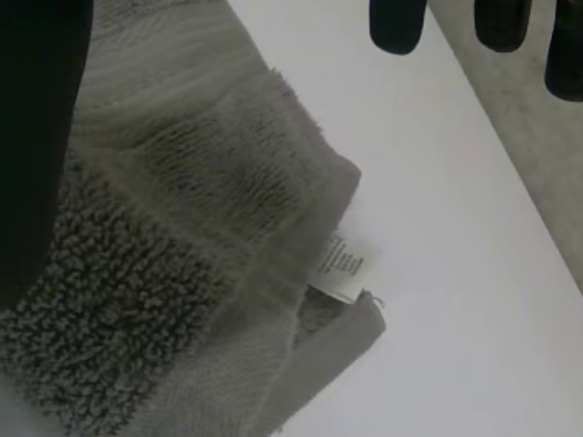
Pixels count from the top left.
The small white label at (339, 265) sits 0.289 m from the camera.
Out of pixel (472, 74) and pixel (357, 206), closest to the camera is pixel (357, 206).
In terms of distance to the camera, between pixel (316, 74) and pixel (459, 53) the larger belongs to pixel (459, 53).
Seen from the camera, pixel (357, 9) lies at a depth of 0.464 m.
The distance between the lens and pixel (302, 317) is 0.248 m.
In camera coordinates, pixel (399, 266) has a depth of 0.331 m.
